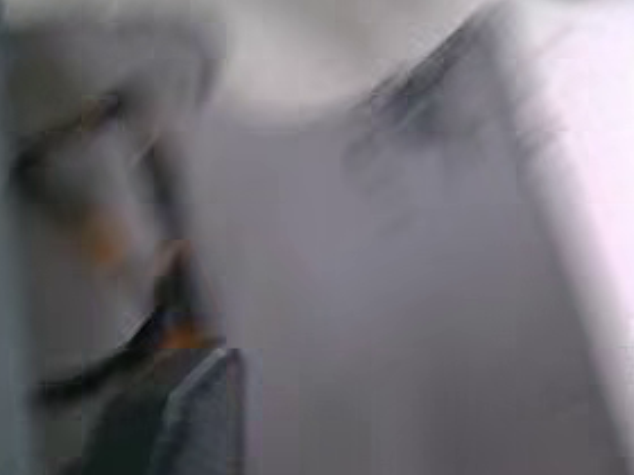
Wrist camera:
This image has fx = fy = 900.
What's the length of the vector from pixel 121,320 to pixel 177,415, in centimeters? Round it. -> Just about 8 cm.
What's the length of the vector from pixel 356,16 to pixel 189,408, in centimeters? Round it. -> Just about 17 cm.
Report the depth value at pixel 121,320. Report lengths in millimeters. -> It's roughly 157 mm from the lens.
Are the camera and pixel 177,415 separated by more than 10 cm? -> no
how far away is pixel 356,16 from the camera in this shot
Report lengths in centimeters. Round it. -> Roughly 23 cm from the viewpoint.
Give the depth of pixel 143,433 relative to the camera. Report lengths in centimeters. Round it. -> Maybe 7 cm.
